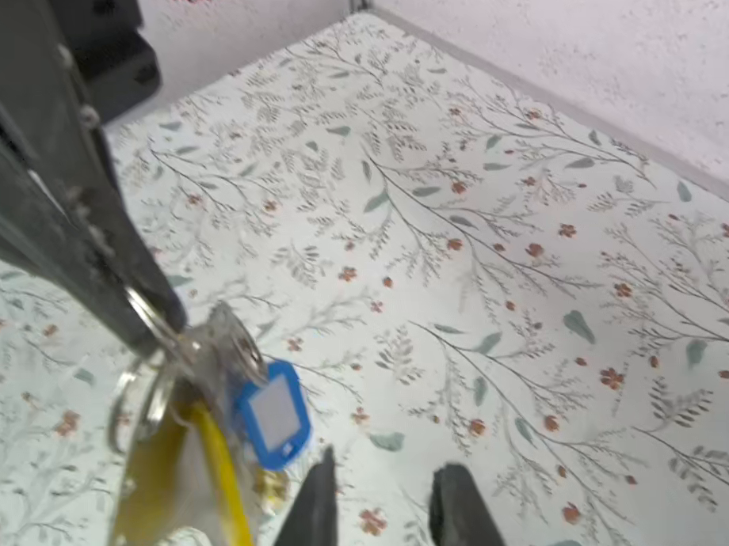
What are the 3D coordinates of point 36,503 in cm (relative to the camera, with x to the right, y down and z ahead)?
(-23.3, 15.0, 42.1)

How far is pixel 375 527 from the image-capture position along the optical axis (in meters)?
0.377

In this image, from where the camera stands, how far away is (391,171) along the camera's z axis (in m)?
0.581

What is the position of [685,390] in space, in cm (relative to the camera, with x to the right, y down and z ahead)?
(23.9, 7.9, 39.8)

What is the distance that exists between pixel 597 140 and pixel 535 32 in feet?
0.527

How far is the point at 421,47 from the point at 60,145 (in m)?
0.696

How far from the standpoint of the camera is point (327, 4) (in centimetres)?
84.3

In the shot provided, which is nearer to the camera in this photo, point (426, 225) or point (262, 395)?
point (262, 395)

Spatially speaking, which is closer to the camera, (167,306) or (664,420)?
(167,306)

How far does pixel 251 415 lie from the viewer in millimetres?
126

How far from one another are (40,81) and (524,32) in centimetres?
64.4

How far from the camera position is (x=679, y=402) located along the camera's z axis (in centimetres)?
39.4

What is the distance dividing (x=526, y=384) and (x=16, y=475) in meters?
0.389

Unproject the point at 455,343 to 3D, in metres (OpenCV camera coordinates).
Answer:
(0.076, 0.051, 0.448)

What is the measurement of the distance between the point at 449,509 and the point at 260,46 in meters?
0.841

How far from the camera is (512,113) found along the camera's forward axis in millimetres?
613

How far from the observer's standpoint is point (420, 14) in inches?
30.50

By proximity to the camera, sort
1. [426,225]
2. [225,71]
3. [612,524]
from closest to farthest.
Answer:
[612,524] < [426,225] < [225,71]

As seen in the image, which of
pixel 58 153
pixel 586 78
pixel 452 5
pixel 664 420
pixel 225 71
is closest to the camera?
pixel 58 153

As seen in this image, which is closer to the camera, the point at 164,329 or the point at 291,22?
the point at 164,329

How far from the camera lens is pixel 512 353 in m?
0.435

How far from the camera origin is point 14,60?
0.104 metres

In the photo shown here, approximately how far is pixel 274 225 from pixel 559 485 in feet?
1.109
